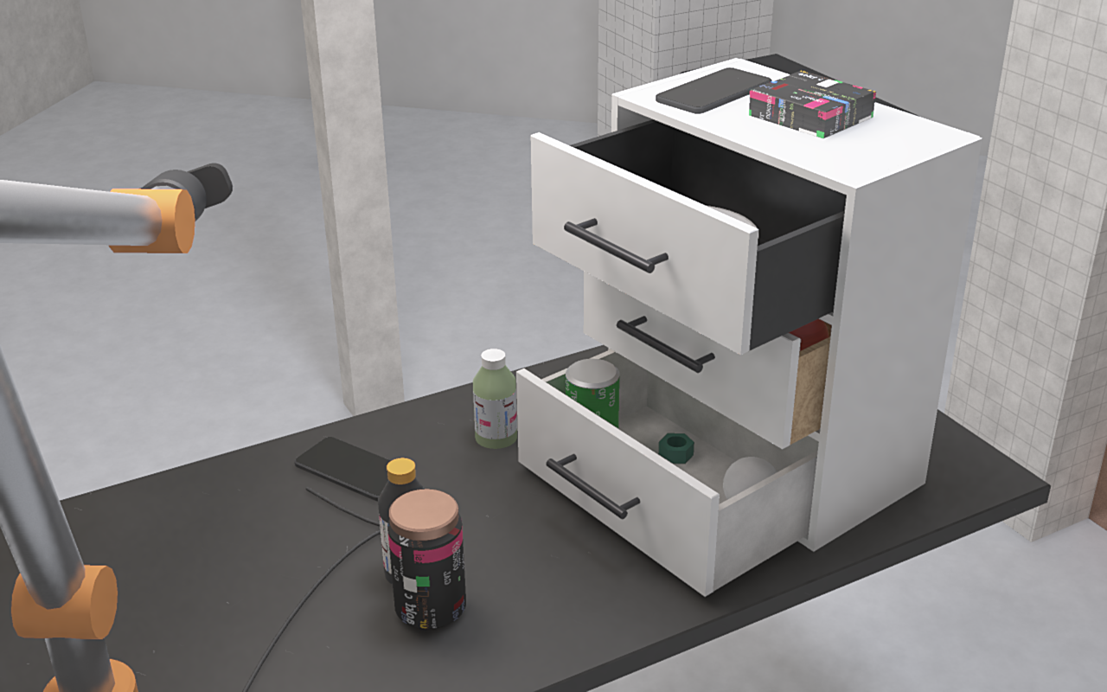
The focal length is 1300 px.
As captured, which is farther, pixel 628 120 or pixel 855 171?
pixel 628 120

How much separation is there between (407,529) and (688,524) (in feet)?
0.987

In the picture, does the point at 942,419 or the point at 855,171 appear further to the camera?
the point at 942,419

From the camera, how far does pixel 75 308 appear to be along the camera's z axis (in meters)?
3.631

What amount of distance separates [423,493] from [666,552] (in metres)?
0.281

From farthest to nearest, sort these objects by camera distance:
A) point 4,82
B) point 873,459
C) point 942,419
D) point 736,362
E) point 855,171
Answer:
point 4,82 > point 942,419 > point 873,459 > point 736,362 > point 855,171

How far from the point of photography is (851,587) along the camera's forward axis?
2.590 meters

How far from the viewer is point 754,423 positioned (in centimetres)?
141.8

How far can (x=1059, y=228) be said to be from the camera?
95.53 inches

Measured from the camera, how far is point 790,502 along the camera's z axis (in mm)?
1453

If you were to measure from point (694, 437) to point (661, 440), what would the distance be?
63 mm

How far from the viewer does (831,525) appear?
149.9 cm

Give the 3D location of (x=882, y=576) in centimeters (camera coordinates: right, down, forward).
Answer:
(66.1, 46.3, 261.8)

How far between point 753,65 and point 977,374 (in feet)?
4.426

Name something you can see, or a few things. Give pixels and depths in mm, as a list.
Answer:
- bottle (495, 402): 1645 mm

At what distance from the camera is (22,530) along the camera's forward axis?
3.658 ft

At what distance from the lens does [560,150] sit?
1.402m

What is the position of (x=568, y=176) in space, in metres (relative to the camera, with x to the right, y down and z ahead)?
(0.016, -0.183, 1.406)
